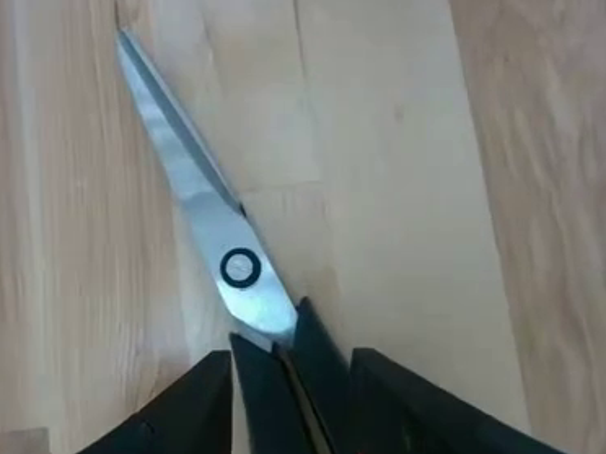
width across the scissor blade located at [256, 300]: 1.4cm
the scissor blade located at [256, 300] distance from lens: 14.3cm
